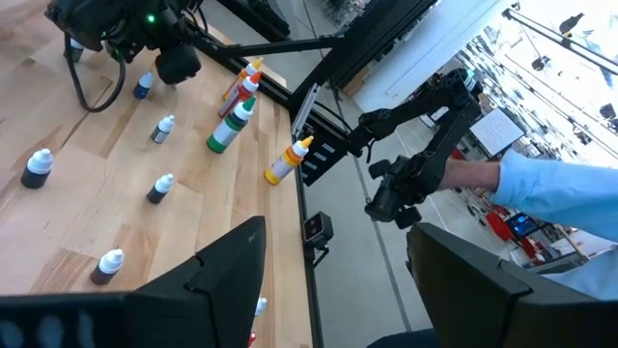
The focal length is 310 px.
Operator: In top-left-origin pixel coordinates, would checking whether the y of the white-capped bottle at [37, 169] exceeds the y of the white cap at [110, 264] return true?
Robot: no
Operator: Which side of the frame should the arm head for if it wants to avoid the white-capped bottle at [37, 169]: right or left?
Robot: right
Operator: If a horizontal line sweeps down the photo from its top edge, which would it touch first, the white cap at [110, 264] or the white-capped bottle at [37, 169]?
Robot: the white-capped bottle
